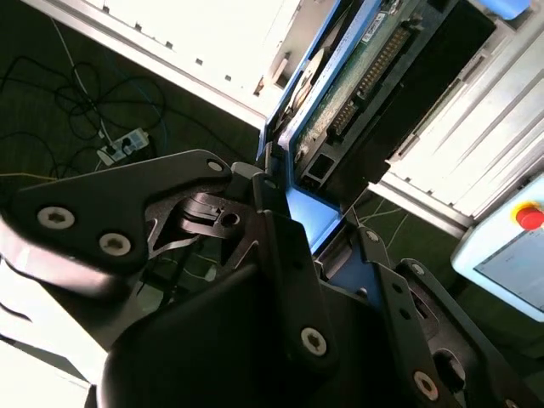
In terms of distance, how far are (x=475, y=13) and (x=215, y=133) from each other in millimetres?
1275

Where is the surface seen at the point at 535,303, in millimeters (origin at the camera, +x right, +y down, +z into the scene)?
(416, 159, 524)

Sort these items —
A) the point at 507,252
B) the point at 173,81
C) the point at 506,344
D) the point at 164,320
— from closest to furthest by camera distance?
the point at 164,320 → the point at 173,81 → the point at 507,252 → the point at 506,344

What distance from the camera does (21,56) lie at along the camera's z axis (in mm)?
1224

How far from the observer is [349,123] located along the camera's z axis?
12.5cm

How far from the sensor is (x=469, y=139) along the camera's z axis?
433 millimetres

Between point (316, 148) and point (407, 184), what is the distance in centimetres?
38.3

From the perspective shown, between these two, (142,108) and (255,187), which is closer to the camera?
(255,187)

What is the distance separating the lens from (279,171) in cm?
14.5

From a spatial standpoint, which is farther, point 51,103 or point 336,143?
point 51,103

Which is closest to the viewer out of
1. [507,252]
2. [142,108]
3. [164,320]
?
[164,320]

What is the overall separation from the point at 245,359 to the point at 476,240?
0.50m

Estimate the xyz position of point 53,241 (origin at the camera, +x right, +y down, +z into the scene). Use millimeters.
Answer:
(-41, 7, 63)

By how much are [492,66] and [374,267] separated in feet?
1.32

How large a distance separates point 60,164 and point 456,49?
1.64 m

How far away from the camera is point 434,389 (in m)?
0.07

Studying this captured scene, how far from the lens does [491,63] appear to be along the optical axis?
15.15 inches

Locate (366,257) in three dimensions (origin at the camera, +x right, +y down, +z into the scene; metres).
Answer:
(0.033, 0.019, 0.114)

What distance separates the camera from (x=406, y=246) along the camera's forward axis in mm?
1571

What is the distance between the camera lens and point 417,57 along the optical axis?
0.360 feet

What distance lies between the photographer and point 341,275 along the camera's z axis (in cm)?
12.1

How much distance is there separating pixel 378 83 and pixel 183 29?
0.35 meters

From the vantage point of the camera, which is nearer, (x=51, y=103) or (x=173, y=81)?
(x=173, y=81)
